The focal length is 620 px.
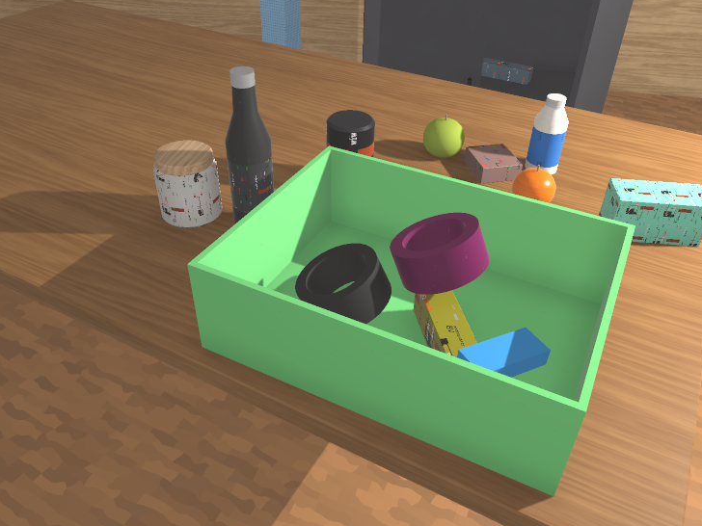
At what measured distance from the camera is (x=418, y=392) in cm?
58.1

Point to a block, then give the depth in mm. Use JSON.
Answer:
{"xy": [508, 353], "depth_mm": 624}

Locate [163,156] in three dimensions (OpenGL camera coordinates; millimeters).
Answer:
(-258, 147, -856)

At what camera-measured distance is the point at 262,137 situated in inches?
31.75

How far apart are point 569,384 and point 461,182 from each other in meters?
0.273

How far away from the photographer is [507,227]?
783 mm

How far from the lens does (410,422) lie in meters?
0.611

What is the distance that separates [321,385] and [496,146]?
592mm

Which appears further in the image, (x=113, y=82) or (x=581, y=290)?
(x=113, y=82)

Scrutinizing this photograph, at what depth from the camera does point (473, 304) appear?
30.49 inches

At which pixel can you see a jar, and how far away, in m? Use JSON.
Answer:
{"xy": [187, 183], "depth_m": 0.848}

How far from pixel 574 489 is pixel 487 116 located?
816mm

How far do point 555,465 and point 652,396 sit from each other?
0.620ft

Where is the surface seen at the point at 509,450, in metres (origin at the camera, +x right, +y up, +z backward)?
(0.143, -0.170, -0.566)

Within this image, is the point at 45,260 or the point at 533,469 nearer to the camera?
the point at 533,469

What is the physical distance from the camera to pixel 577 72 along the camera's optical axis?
1334 millimetres

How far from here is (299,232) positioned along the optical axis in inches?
32.81

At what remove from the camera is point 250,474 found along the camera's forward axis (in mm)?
1390

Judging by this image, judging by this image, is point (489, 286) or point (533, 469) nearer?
point (533, 469)
